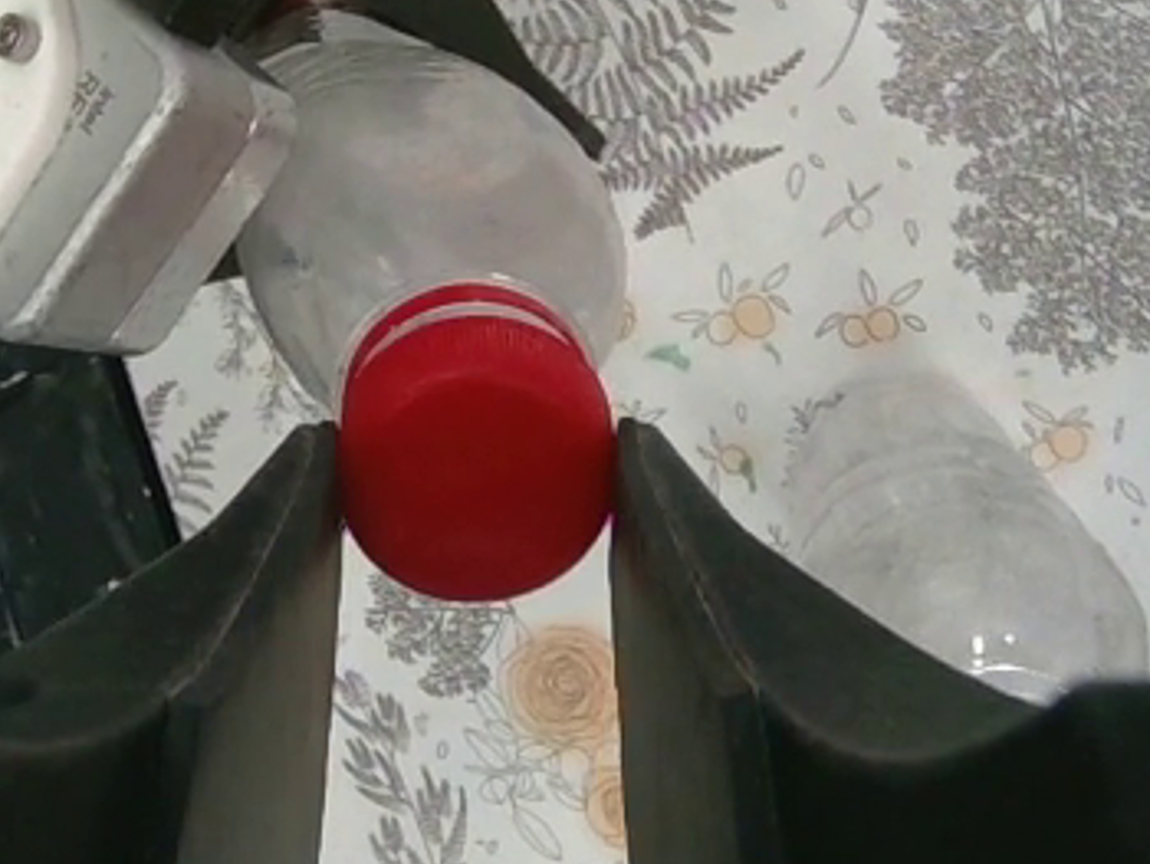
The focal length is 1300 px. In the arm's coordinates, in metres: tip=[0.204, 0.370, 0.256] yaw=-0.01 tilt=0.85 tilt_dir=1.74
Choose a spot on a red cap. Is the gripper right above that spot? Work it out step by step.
Red cap: at (478, 441)
Spot straight below the gripper: (482, 452)
Gap right in the picture ≈ 0.002 m
Gap up in the picture ≈ 0.003 m
Picture right, in the arm's axes = (cos(yaw), sin(yaw)) = (cos(-0.01), sin(-0.01)) = (1.000, -0.010)
Picture up, in the arm's axes = (-sin(yaw), cos(yaw)) = (0.010, 1.000)
Move = gap right × picture right + gap up × picture up = 0.002 × (1.000, -0.010) + 0.003 × (0.010, 1.000) = (0.002, 0.003) m
Target = tip + move = (0.204, 0.370) + (0.002, 0.003) = (0.206, 0.373) m
Distance to move = √(0.002² + 0.003²) = 0.004 m
Lined up (within 0.02 m)? 0.004 < 0.02, so yes
